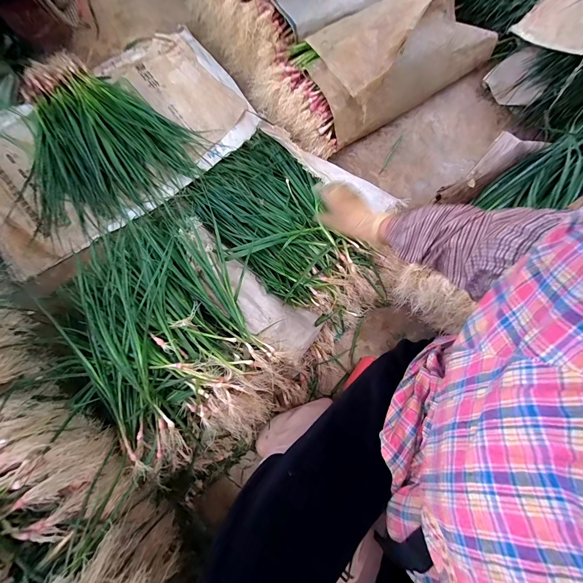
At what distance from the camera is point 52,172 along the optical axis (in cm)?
87.4

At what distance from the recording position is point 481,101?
2.981 ft

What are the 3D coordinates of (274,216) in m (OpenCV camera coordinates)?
(-0.046, -0.195, 0.731)

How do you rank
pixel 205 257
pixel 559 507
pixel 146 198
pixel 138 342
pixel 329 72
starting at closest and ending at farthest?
1. pixel 559 507
2. pixel 138 342
3. pixel 205 257
4. pixel 329 72
5. pixel 146 198

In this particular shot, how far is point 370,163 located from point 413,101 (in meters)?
0.23

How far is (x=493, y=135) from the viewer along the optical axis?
2.959 ft

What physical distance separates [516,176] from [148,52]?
1205 millimetres

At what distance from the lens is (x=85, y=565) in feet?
1.53

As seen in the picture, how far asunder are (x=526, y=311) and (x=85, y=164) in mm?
1125

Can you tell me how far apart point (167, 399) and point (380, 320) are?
1.894 ft

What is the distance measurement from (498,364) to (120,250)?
0.81m

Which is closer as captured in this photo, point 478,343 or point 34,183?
point 478,343

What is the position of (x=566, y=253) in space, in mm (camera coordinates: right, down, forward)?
(218, -30, 221)

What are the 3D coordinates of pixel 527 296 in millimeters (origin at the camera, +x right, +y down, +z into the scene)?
(200, 4, 237)

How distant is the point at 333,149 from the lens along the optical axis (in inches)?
32.85

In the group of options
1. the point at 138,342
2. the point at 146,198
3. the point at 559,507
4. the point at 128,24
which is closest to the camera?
the point at 559,507

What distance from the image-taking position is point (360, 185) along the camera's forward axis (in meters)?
0.77

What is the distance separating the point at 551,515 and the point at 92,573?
66.1cm

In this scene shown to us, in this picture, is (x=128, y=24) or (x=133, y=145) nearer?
(x=133, y=145)

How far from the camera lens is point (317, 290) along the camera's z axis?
0.73 meters

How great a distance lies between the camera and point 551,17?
0.76 m

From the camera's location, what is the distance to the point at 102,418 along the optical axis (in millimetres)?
642

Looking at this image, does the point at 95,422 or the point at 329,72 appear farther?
the point at 329,72
